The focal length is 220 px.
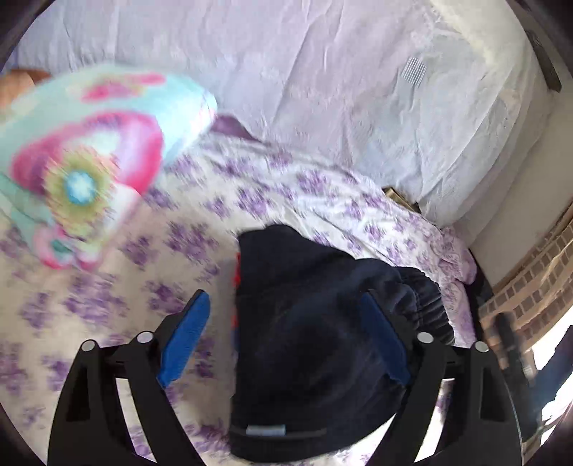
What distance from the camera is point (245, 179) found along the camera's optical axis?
0.422m

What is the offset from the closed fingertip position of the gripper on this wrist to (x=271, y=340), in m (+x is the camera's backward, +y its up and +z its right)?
(-0.006, -0.035, -0.008)

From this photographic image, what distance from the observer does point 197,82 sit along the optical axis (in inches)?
14.82

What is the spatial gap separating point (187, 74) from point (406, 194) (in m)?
0.632

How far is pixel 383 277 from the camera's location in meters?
0.192

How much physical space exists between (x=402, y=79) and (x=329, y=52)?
0.173 metres

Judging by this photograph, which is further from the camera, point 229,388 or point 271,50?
point 271,50

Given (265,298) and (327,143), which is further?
(327,143)

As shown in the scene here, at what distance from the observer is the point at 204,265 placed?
0.904 feet

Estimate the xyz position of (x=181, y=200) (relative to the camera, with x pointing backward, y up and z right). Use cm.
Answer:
(-32.1, 5.6, -16.3)

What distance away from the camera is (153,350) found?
0.066 meters

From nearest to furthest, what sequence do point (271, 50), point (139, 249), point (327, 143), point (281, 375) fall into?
point (281, 375), point (139, 249), point (271, 50), point (327, 143)

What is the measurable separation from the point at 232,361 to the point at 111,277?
0.160 metres

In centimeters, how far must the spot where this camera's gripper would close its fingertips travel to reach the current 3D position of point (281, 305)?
2.2

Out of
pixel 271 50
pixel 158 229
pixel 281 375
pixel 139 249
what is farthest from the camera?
pixel 271 50

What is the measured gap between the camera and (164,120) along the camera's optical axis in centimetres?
25.8

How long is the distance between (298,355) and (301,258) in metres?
0.076

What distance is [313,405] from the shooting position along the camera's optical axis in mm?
107

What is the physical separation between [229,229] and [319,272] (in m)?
0.206

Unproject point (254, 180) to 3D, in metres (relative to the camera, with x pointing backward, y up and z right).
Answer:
(-0.428, 0.110, -0.060)

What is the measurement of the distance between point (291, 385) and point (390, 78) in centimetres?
55.1

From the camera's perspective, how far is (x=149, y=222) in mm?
263

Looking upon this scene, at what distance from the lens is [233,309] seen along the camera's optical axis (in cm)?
22.4

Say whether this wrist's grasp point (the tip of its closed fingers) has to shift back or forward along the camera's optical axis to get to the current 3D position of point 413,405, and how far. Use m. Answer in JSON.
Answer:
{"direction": "back", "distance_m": 0.090}

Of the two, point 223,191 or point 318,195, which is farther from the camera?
point 318,195

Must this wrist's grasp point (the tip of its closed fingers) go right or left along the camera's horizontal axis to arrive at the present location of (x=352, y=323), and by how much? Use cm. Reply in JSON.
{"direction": "right", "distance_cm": 5.1}

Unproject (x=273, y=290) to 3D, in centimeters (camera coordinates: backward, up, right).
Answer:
(-15.6, -3.9, -0.8)
